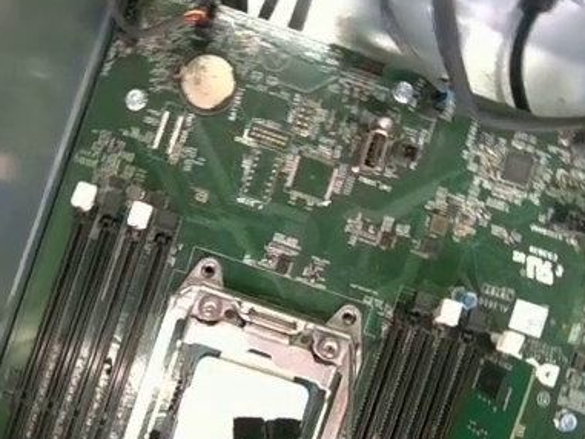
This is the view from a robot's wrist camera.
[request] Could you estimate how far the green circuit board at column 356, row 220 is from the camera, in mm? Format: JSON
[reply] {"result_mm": 234}
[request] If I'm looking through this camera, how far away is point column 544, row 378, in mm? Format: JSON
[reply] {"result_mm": 244}
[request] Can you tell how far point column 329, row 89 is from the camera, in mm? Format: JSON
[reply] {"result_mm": 233}
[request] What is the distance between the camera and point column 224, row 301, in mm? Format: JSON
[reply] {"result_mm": 223}
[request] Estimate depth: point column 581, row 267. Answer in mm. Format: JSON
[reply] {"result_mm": 245}
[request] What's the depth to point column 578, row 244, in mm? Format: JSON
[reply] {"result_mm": 246}
